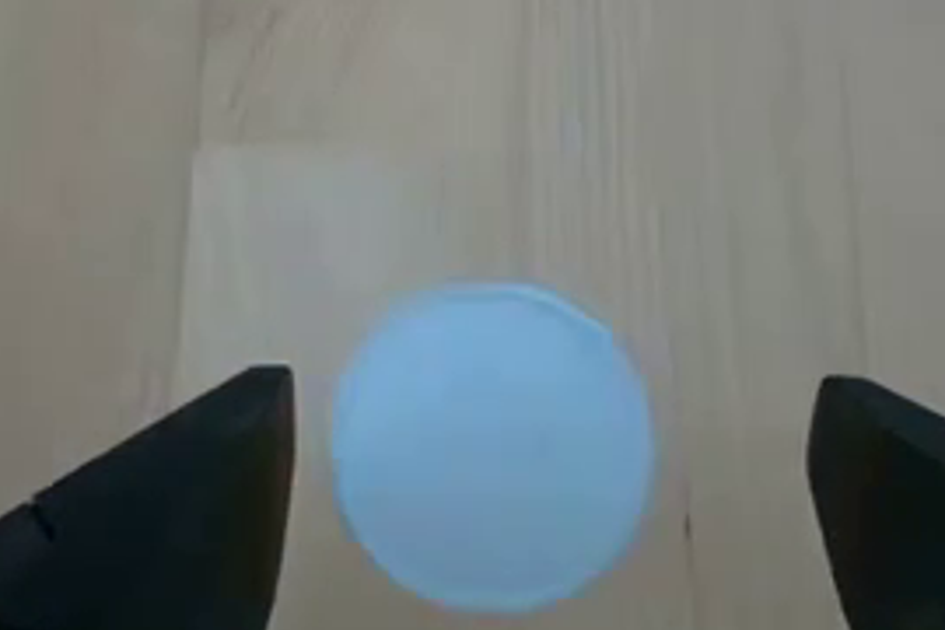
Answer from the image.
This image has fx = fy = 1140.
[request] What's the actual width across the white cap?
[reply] Somewhere near 2.5 cm.
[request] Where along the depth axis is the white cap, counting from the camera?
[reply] Looks like 8.9 cm.
